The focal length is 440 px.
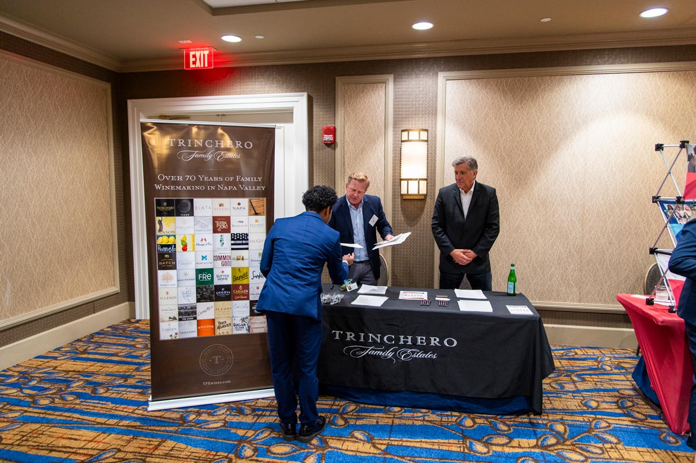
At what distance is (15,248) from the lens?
12.4 feet

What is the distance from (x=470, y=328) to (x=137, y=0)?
10.7 ft

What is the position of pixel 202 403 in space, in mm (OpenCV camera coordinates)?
(-981, 1161, 2992)

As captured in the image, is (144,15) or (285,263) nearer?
(285,263)

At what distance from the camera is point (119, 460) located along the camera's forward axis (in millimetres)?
2393

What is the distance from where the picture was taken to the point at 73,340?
4.34 m

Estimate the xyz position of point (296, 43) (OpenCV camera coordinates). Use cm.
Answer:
(-49, -179, 421)

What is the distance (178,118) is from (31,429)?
332cm

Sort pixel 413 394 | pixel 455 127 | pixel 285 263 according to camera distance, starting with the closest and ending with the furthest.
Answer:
pixel 285 263 → pixel 413 394 → pixel 455 127

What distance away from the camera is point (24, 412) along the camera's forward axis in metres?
2.93

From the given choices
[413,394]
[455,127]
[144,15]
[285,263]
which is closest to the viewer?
[285,263]

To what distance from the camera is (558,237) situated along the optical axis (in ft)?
13.8

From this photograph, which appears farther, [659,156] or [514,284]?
[659,156]

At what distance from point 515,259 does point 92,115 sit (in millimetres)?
4522

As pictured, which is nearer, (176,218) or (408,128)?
(176,218)

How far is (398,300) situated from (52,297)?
3.31 metres

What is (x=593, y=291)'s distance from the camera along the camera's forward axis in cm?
417

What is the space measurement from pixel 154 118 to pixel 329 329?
11.4 ft

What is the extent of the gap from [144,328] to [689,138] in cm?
556

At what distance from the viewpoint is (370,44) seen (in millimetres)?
4266

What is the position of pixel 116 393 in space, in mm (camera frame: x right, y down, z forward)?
(-1669, 1168, 3193)

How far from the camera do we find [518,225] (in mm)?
4234

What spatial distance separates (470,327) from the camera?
2.74m
